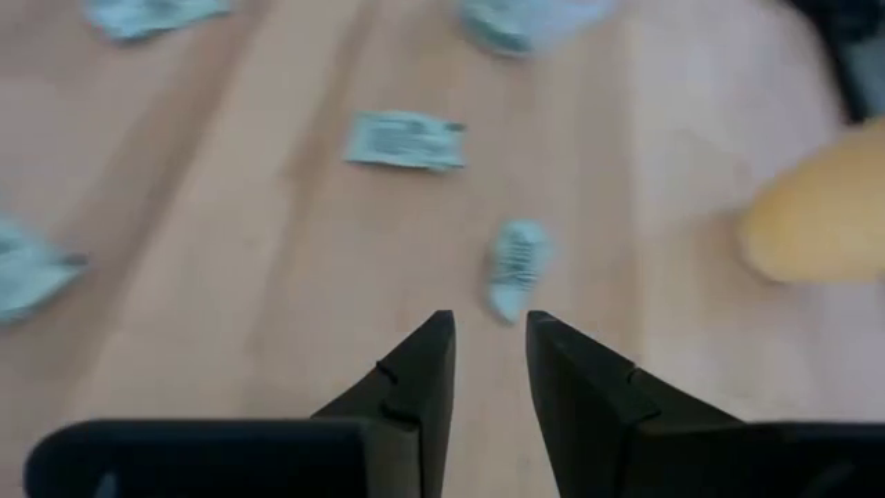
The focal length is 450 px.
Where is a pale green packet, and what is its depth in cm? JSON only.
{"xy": [38, 269], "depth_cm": 14.2}
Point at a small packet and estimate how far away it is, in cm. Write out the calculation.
Position in the image: (401, 139)
Opposite edges: (352, 133), (460, 145)
Size in pixels = √((460 − 352)² + (145 − 133)²) = 109 px
Actual size ≈ 5.6 cm
Depth = focal length × actual size / size in pixels = 450 × 5.6 / 109 = 23.1 cm
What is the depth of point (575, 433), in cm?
7.5
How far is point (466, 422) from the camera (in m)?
0.185
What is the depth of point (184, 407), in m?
0.148
